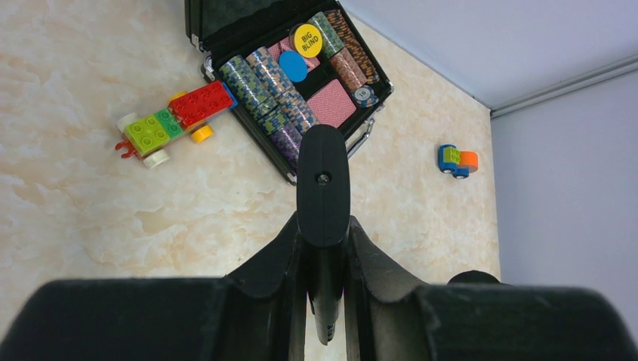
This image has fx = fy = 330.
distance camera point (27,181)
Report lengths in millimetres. 318mm.
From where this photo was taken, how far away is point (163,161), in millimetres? 392mm.
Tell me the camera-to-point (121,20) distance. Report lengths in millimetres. 395mm.
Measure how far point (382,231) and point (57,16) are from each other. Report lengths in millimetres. 531mm.
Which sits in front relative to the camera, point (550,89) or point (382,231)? Point (382,231).
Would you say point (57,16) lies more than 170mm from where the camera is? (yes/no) Yes.
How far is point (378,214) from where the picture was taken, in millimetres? 583mm.
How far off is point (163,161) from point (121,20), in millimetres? 180mm.
